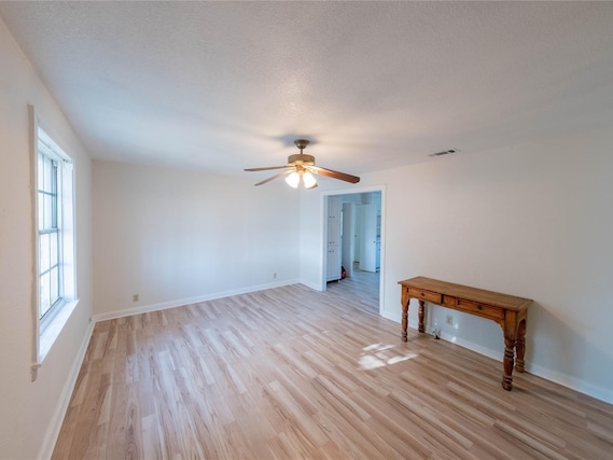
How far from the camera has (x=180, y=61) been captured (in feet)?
4.35

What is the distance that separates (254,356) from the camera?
2849 mm

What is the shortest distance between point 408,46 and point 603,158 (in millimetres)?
2309

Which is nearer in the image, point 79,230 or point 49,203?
point 49,203

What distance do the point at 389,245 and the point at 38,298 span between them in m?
3.75

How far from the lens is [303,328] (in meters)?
3.57

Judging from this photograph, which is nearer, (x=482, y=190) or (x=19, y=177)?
(x=19, y=177)

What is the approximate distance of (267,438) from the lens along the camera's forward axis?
5.87 ft

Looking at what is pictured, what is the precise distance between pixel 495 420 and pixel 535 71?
244 cm

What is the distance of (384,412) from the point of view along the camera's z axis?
202 cm

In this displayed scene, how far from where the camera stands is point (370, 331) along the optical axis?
3479 millimetres

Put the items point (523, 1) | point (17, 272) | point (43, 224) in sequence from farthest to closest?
point (43, 224), point (17, 272), point (523, 1)

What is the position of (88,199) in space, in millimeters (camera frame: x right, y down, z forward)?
(-2859, -398, 3358)

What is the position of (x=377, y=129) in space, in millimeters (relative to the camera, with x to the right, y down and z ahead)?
(644, -900, 2233)

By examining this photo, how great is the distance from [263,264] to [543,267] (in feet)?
14.6

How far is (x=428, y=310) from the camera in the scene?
11.1 feet

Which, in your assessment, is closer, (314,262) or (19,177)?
(19,177)

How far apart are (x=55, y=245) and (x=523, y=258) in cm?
458

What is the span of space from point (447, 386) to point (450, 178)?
7.66ft

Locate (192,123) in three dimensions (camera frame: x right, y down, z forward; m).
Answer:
(-0.97, -0.92, 2.17)

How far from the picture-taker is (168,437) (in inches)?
70.7

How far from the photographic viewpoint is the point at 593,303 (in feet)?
7.17

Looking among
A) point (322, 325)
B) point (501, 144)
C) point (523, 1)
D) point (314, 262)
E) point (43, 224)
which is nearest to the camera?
point (523, 1)
